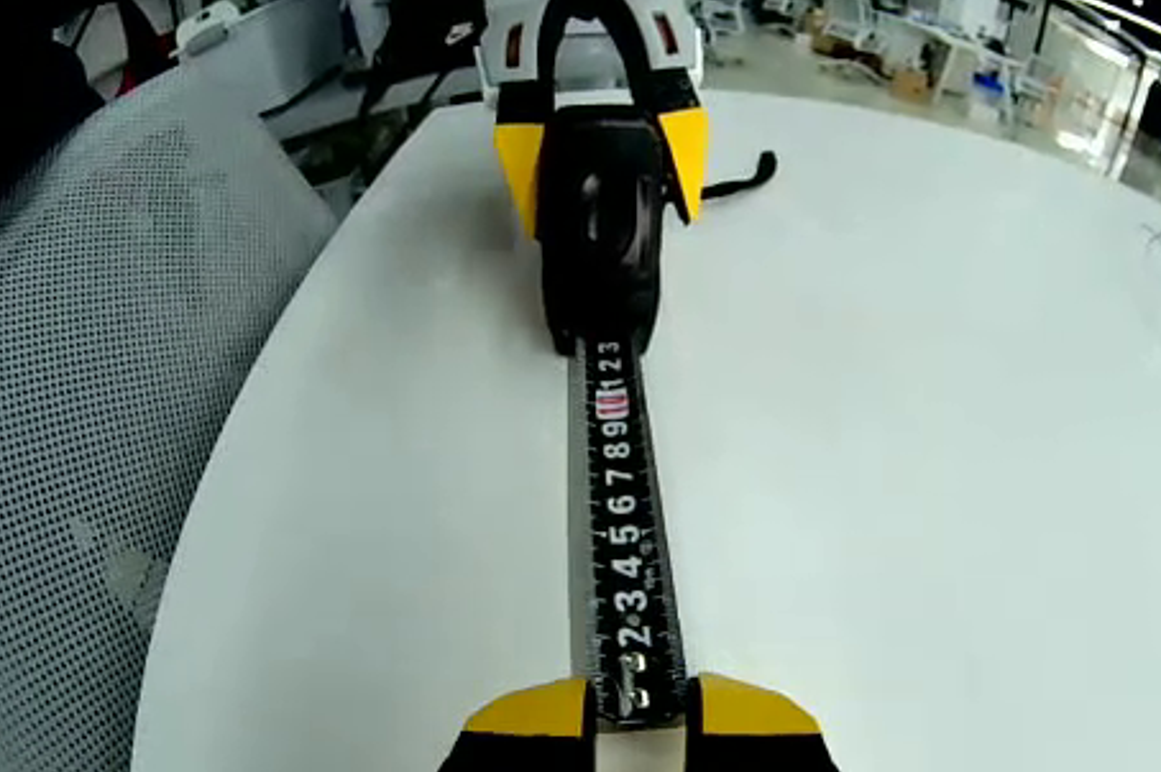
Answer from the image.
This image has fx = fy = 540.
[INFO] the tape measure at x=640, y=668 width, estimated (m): 0.02
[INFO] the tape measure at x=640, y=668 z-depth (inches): 5
